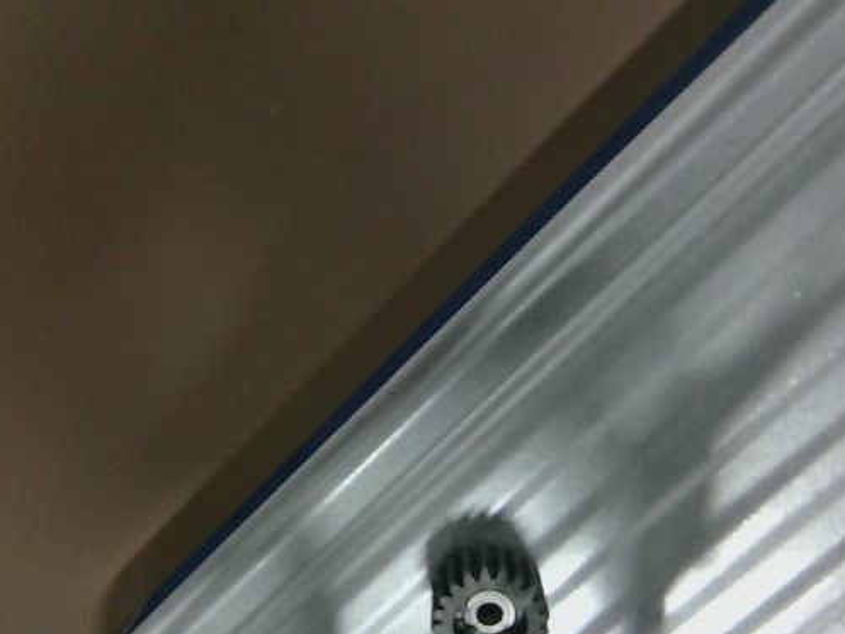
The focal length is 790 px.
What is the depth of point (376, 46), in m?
0.131
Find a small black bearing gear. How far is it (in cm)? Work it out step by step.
Position in the image: (492, 612)
Edges: (435, 595), (543, 592)
Size in the image = sqrt((543 - 435)^2 + (595 - 592)^2) = 108 px
Real size: about 2.0 cm
Depth = focal length * real size / size in the image = 790 * 2.0 / 108 = 14.6 cm
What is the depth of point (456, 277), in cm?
14.1
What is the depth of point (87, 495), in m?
0.155
